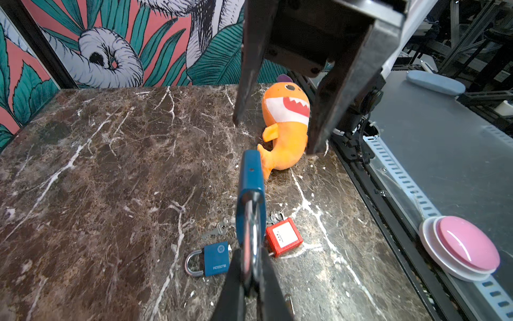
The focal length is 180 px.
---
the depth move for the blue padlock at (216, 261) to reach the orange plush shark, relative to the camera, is farther
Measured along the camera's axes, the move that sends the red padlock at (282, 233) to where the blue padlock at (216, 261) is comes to 4 inches left, 1 inch down and 1 inch back.
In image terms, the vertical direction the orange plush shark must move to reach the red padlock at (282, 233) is down.
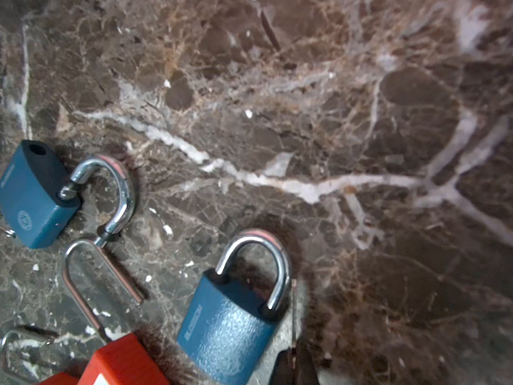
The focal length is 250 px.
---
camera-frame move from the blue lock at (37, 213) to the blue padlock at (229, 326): 5 inches right, 2 inches down and 1 inch back
